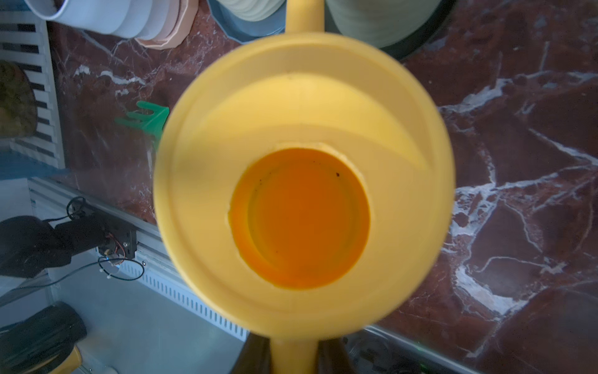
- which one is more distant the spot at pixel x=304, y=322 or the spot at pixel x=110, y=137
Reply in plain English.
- The more distant is the spot at pixel x=110, y=137.
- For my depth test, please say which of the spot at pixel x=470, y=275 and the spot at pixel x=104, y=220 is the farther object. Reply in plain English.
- the spot at pixel x=104, y=220
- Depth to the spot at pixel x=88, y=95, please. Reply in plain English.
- Roughly 0.398 m.
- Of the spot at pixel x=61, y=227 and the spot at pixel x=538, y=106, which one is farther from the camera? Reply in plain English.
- I think the spot at pixel x=61, y=227.
